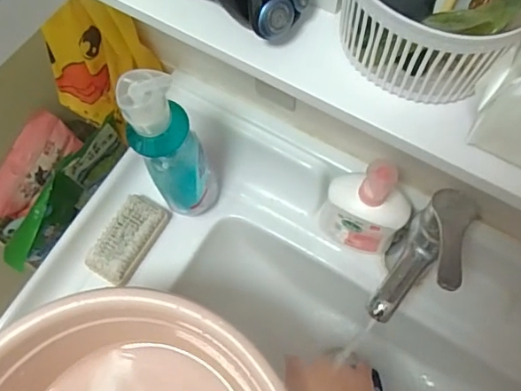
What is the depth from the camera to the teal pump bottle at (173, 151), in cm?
56.9
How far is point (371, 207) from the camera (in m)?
0.58
